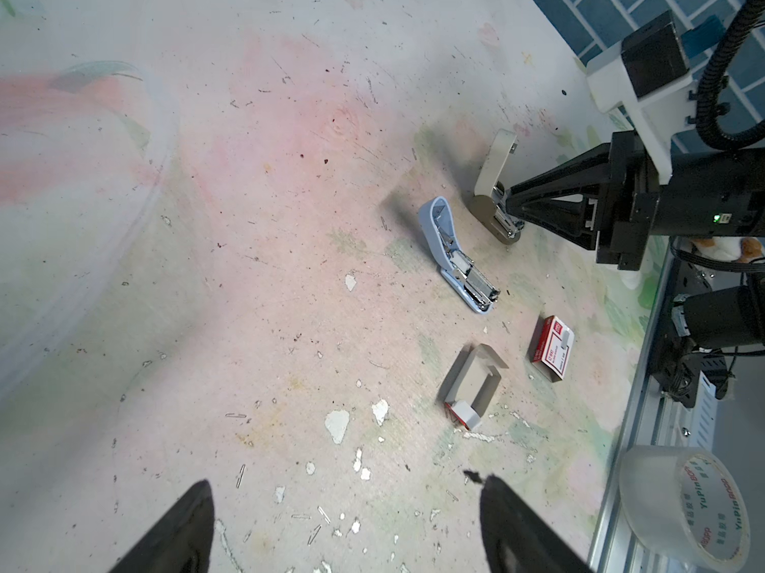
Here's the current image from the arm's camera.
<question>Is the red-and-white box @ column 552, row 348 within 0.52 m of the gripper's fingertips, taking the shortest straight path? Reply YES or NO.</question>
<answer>YES.</answer>
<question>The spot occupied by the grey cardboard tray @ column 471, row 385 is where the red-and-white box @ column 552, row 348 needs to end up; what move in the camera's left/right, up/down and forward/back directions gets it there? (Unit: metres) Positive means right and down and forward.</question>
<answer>(-0.089, 0.025, -0.033)</answer>
